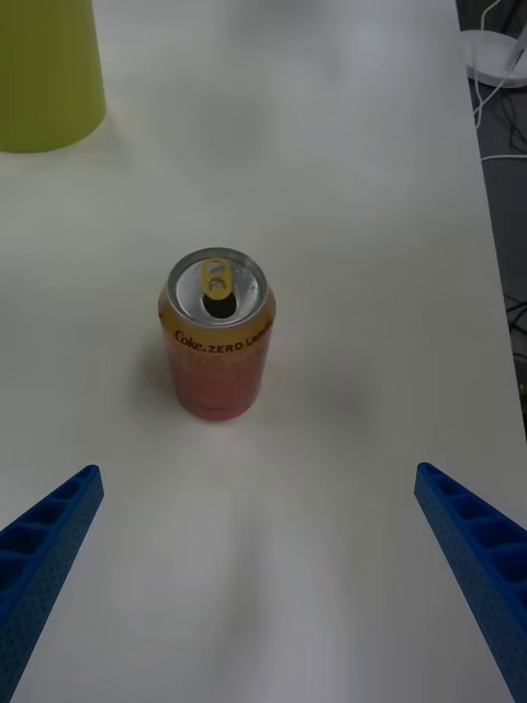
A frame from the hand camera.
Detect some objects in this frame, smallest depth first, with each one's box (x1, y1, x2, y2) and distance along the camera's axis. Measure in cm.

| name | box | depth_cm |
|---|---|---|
| red gold soda can | [158, 247, 276, 421] | 22.7 |
| yellow-green container | [0, 0, 105, 153] | 42.4 |
| black cable | [492, 89, 527, 154] | 219.2 |
| white round base | [461, 30, 527, 88] | 238.5 |

